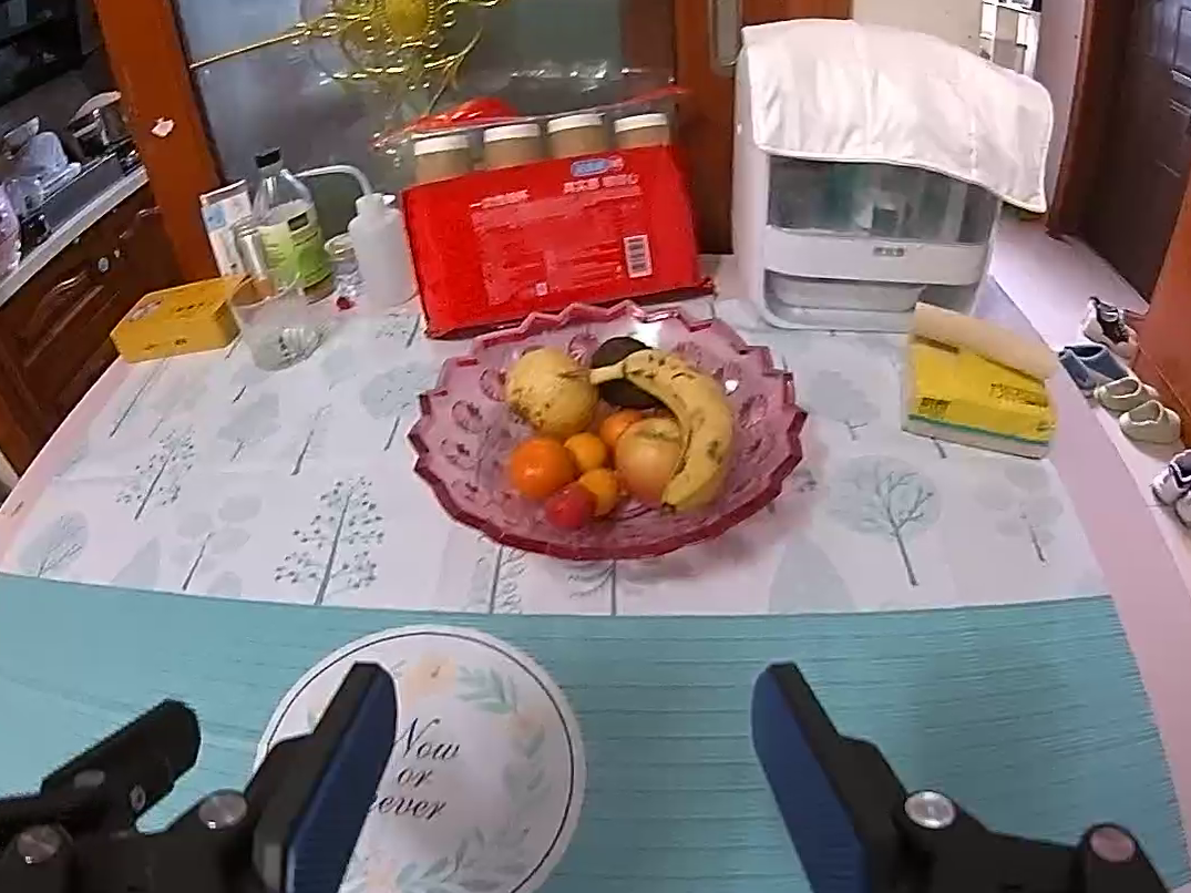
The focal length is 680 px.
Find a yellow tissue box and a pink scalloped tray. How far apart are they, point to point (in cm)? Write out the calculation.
Yellow tissue box: at (192, 316), depth ≈ 70.0 cm
Pink scalloped tray: at (462, 441), depth ≈ 50.0 cm
Difference across the image ≈ 41.4 cm
Depth difference = 70.0 - 50.0 = 20.0 cm
Straight-line distance = √(difference across the image² + depth difference²) = √(41.4² + 20.0²) = 46.0 cm
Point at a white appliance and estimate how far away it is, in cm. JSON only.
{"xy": [881, 146], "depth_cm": 46.1}
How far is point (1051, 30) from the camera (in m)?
2.009
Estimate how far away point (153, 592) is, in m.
0.472
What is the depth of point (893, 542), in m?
0.450
